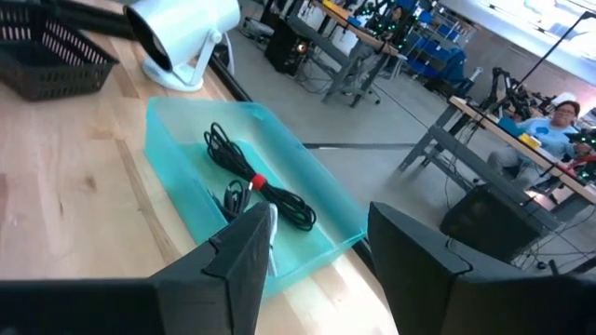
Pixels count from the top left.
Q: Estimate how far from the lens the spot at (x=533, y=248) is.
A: Approximately 2582 millimeters.
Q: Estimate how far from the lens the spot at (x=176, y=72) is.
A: Approximately 521 millimeters.
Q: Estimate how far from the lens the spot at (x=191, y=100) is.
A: Approximately 379 millimeters.
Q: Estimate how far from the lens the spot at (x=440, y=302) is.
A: Approximately 65 millimeters.
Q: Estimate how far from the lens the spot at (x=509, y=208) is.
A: Approximately 2085 millimeters.
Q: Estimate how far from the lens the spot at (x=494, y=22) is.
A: Approximately 4322 millimeters.
